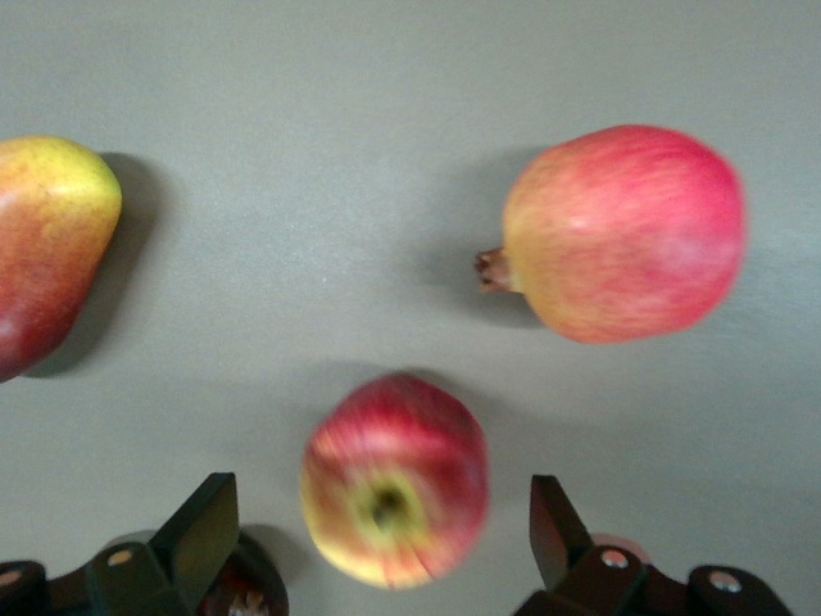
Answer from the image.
the round red pomegranate at (625, 234) left-right relation to gripper: right
closest to end effector among the apple at (394, 478) and the red-yellow mango-like fruit at (45, 250): the apple
the round red pomegranate at (625, 234) vertical alignment error from the tool axis, hand camera: 0.086 meters up
